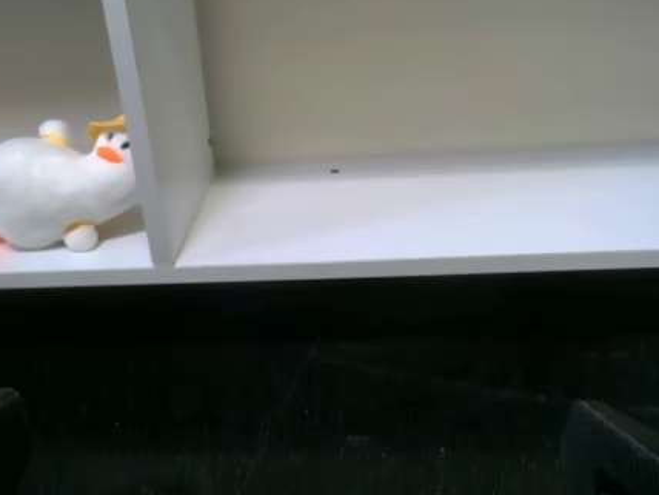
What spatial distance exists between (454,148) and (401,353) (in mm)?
226

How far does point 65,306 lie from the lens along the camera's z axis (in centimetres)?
42.1

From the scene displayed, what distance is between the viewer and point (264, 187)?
0.428 metres

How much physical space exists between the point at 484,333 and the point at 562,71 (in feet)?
0.840

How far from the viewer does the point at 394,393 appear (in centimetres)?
33.6

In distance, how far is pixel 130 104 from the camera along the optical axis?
261 millimetres

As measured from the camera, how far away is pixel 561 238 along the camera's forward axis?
34.1cm

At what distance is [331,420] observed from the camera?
1.040 ft

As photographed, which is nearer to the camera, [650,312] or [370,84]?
[650,312]

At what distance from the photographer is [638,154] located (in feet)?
1.580

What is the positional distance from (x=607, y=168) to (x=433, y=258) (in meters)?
0.230

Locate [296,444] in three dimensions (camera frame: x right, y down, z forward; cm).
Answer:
(-2.0, 11.8, 30.0)

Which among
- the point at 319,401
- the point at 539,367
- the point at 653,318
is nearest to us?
the point at 319,401

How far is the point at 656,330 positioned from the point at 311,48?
34.6 centimetres

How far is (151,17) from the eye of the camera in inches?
11.24

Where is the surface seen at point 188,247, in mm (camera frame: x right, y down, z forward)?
(-95, 0, 332)

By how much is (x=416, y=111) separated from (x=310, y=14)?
0.428ft

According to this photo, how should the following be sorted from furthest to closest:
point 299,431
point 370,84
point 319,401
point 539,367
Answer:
point 370,84 → point 539,367 → point 319,401 → point 299,431

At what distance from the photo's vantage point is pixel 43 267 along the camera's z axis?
312mm

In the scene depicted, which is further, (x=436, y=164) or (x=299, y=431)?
(x=436, y=164)

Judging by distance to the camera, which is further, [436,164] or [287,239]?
[436,164]

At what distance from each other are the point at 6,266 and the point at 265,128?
253mm

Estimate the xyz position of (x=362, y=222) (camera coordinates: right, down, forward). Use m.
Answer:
(0.022, -0.017, 0.364)
